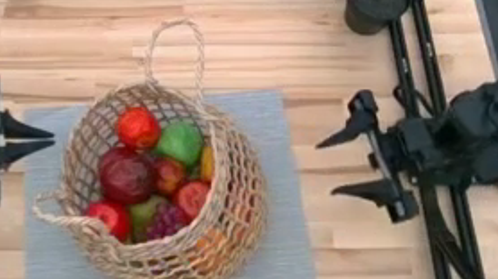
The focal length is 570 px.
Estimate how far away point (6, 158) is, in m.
0.770
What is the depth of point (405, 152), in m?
0.751
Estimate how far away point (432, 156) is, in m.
0.704
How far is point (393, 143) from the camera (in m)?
0.767
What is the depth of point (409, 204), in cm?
72.2
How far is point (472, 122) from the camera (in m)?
0.700
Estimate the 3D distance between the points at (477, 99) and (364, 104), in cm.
13.7
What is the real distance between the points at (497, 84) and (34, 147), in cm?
65.9
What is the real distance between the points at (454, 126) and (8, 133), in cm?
60.5
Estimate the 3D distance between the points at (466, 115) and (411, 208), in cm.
13.5
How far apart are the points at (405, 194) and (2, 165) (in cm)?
53.4
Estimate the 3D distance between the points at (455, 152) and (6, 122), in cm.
61.7
